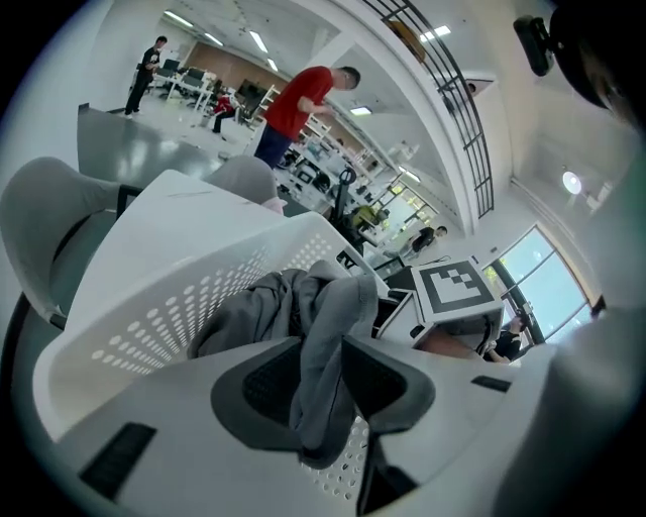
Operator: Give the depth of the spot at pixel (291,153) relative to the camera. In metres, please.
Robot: 2.23 m
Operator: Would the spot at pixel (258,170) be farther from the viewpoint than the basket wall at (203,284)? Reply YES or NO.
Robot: YES
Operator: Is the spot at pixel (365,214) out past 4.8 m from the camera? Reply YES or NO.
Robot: NO
